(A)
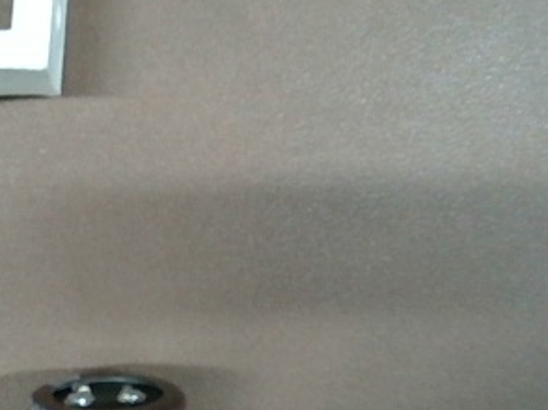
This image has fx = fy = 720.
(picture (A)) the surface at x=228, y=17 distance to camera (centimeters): 16.1
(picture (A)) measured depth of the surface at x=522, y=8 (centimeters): 17.6
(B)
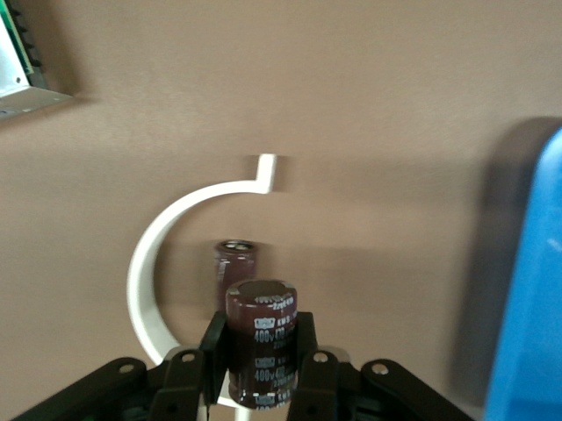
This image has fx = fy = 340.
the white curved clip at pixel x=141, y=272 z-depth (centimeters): 23.1
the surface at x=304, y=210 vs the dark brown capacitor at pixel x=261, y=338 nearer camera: dark brown capacitor at pixel x=261, y=338
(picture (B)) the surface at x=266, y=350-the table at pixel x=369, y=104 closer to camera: surface at x=266, y=350
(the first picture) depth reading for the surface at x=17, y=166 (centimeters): 15.0
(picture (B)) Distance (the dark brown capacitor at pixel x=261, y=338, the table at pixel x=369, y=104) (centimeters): 16.6
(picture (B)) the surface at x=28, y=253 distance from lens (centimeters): 25.5
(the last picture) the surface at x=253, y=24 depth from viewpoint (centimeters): 21.9
